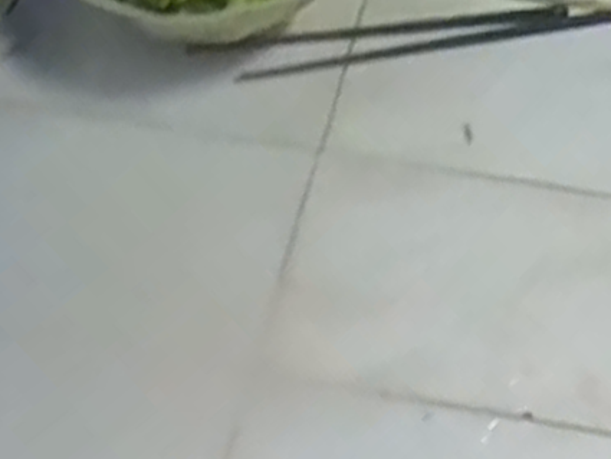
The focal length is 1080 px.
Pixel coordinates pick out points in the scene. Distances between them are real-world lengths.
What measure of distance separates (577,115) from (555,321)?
0.145 m

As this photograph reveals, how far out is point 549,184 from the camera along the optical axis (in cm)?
63.4

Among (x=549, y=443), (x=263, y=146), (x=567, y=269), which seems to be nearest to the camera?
(x=549, y=443)

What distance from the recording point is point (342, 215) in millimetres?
632

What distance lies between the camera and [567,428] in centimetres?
55.3

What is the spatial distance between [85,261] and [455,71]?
253 millimetres

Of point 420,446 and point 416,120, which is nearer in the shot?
point 420,446

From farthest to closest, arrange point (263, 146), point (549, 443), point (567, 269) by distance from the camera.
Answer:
point (263, 146), point (567, 269), point (549, 443)

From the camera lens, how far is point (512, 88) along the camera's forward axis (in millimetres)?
670

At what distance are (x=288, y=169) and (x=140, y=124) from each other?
3.82 inches

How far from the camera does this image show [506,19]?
0.709m

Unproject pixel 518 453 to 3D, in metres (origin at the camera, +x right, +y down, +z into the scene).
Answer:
(0.109, 0.115, 0.547)

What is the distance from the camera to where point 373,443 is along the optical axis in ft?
1.829

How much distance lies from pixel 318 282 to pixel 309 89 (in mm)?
137

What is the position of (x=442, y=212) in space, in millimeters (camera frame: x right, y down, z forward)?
(80, -10, 632)

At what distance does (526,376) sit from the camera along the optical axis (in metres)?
0.571

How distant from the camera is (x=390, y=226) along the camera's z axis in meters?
0.625

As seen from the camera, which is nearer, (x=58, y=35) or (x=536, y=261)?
(x=536, y=261)

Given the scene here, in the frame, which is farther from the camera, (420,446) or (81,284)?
(81,284)

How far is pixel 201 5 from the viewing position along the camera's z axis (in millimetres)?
647

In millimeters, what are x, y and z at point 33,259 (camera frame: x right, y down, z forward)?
(-154, 18, 650)

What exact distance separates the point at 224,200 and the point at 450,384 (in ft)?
0.587

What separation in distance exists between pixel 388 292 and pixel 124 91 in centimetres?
21.7
